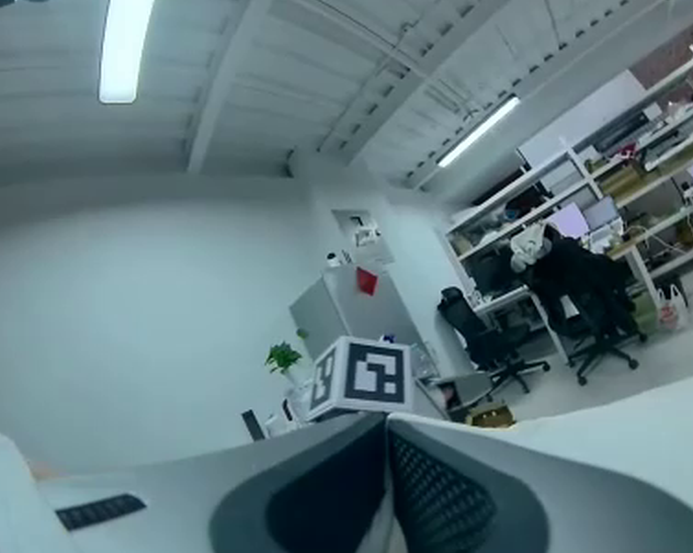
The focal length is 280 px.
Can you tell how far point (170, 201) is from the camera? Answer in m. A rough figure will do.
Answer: 1.79 m
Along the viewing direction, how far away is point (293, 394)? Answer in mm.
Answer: 1113 mm
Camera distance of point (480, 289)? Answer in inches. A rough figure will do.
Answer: 122 in
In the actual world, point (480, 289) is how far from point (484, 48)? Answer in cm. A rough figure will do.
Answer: 261 cm
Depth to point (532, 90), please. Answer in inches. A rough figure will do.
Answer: 97 in
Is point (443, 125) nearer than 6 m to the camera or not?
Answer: yes
